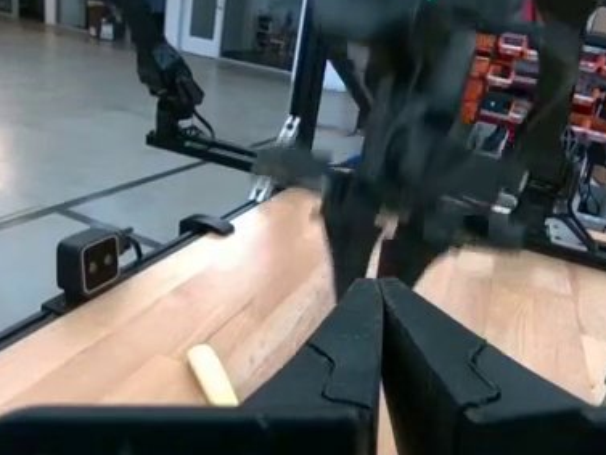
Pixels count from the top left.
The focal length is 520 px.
Question: How far does the spot at pixel x=479, y=2 lie from the point of view of this shot? A rough figure will do.
Answer: approximately 30 centimetres

Question: Judging by depth only, is the spot at pixel x=508, y=65 nearer to the viewer than the spot at pixel x=134, y=296? Return a boolean.
Answer: false

Question: Estimate the camera's range to the spot at pixel x=0, y=264. A rough figure will do.
Answer: approximately 205 centimetres

Question: Farther one, the spot at pixel x=590, y=193 or the spot at pixel x=232, y=251?
Answer: the spot at pixel x=590, y=193

Question: Tell me the distance from the viewpoint to the spot at pixel x=274, y=213. A rough figure will do.
Answer: approximately 71 centimetres

